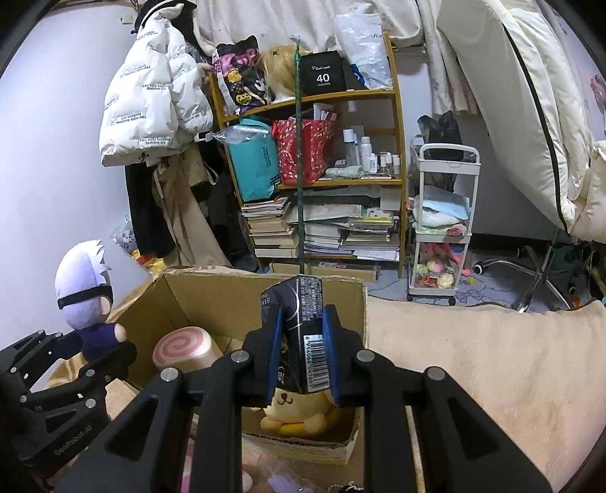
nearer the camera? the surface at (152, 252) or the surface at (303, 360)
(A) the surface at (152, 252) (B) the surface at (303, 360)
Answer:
(B) the surface at (303, 360)
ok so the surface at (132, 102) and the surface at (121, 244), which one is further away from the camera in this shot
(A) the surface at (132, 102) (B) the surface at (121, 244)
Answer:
(B) the surface at (121, 244)
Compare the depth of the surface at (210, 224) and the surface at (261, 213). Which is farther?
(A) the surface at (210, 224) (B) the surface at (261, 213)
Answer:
(A) the surface at (210, 224)
